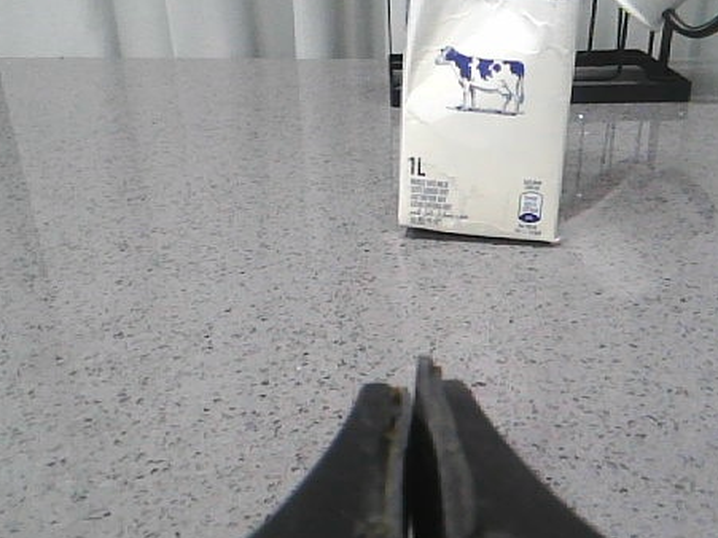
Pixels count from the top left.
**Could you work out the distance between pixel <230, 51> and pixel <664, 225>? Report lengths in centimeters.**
52.2

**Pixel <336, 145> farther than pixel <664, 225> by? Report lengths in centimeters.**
13.7

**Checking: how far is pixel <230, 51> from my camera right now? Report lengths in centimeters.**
77.5

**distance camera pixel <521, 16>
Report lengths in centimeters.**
31.3

